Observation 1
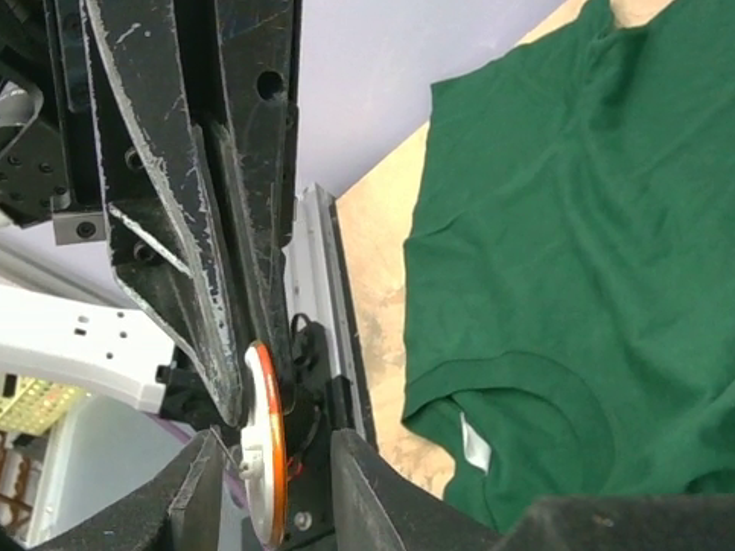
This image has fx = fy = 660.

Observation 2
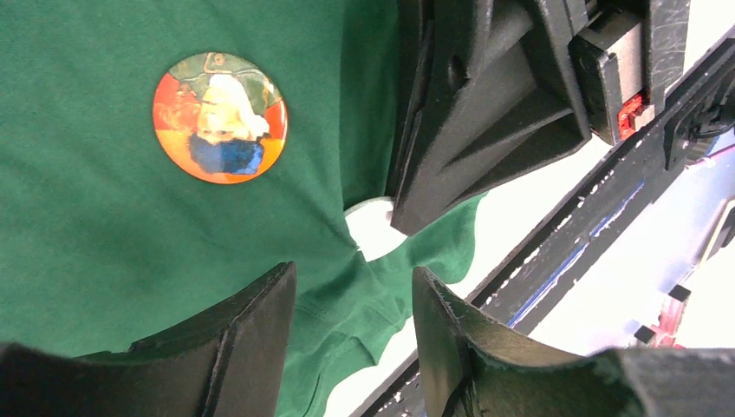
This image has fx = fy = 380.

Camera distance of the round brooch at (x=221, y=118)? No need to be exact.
13 cm
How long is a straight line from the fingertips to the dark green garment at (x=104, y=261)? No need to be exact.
9 cm
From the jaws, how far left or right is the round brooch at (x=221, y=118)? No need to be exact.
Left 5 cm
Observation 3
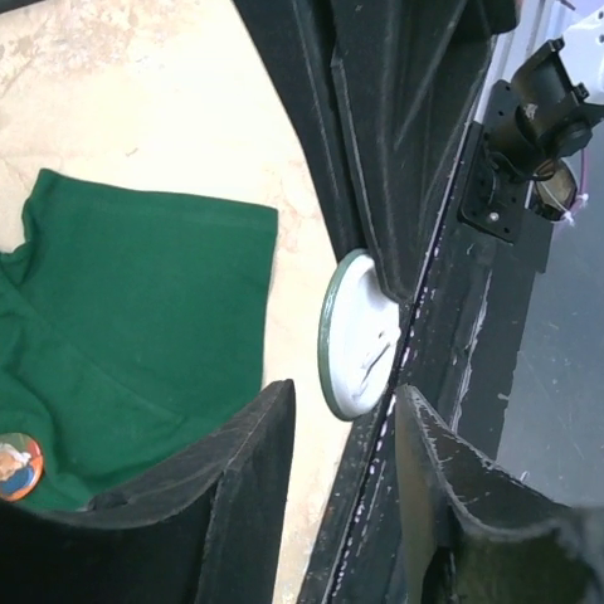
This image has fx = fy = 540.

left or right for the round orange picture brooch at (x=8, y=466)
Left
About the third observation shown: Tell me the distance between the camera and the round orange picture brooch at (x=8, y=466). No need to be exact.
35 cm
